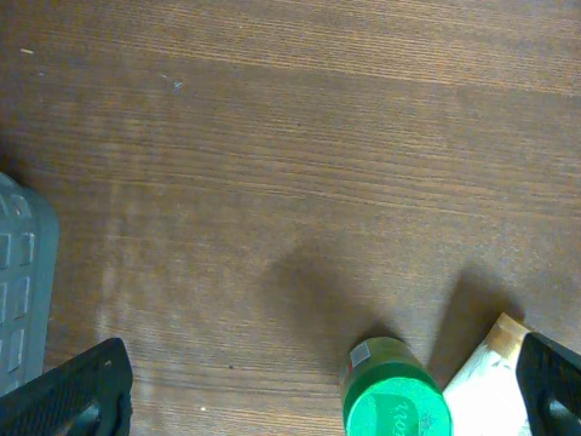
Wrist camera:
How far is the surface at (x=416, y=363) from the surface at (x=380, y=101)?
about 8.0 inches
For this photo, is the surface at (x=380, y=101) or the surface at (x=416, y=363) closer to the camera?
the surface at (x=416, y=363)
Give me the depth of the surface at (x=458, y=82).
about 12.2 inches
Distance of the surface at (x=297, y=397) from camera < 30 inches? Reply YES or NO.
YES
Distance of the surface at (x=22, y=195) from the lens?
about 11.8 inches
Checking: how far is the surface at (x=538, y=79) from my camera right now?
about 11.9 inches
